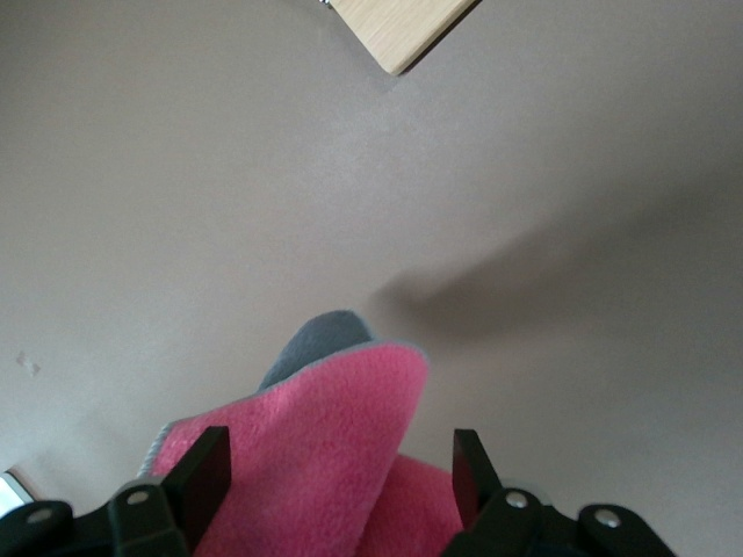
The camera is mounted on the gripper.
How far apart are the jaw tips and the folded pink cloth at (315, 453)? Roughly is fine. 0.02 meters away.
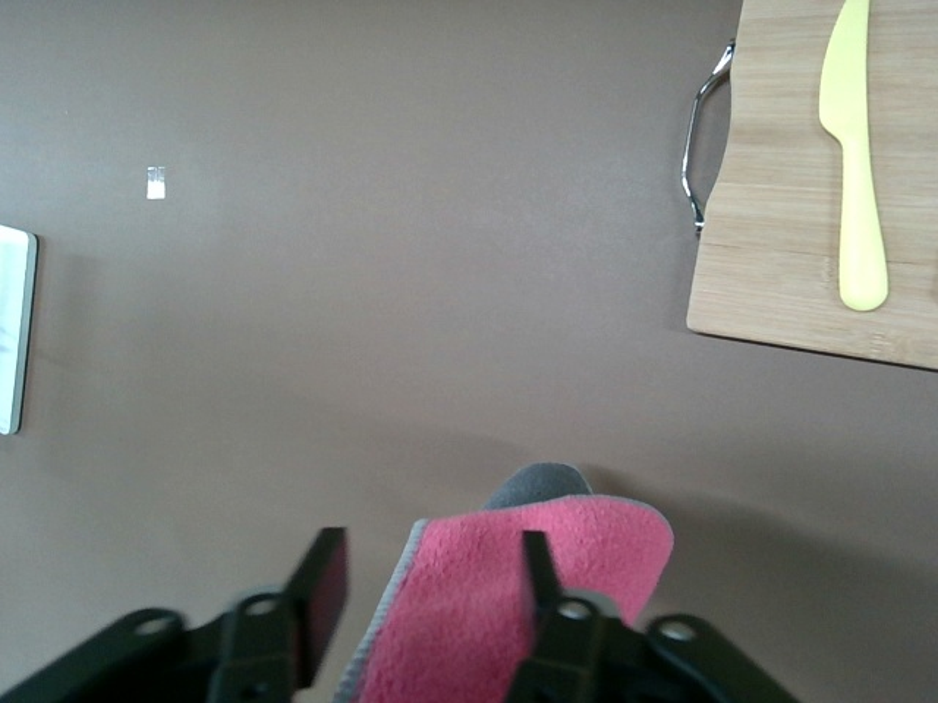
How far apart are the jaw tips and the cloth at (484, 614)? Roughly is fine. 0.02 meters away.
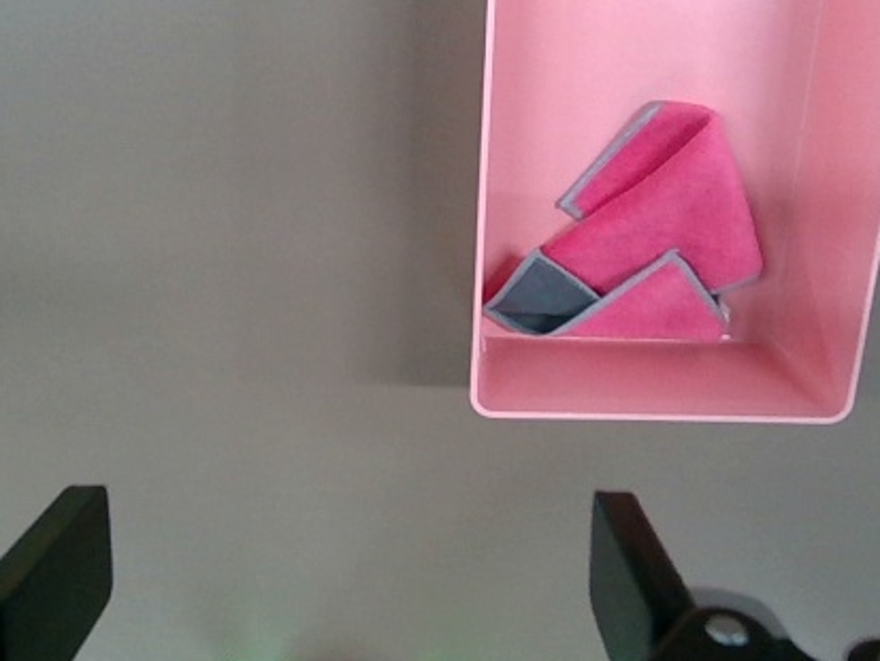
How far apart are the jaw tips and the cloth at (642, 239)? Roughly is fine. 0.44 meters away.
